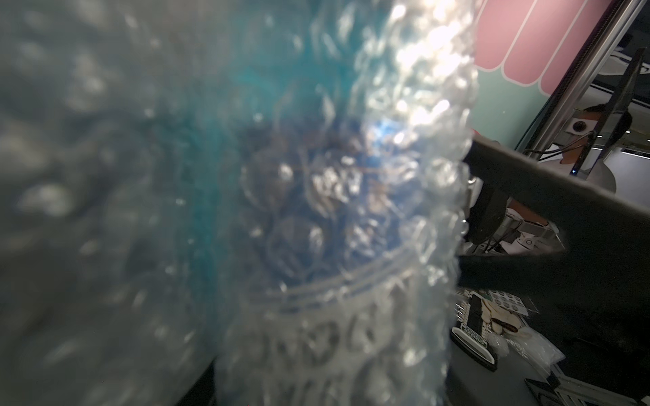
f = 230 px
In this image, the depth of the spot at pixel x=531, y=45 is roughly 51 cm.
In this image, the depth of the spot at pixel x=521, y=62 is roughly 53 cm.
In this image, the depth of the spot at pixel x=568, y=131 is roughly 56 cm.
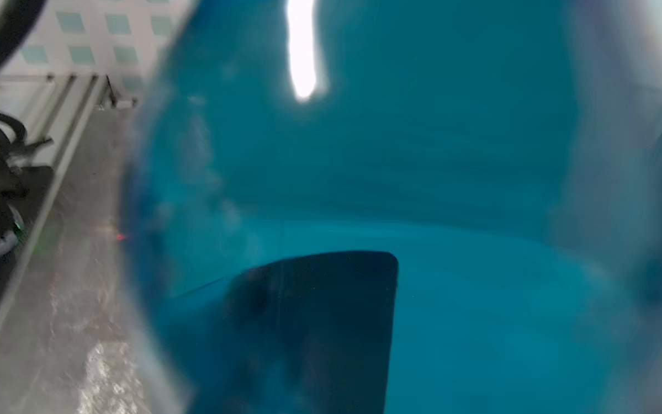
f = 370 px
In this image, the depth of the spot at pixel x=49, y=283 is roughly 41 cm.
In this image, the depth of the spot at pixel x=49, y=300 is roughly 40 cm.
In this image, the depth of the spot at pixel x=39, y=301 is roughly 40 cm.
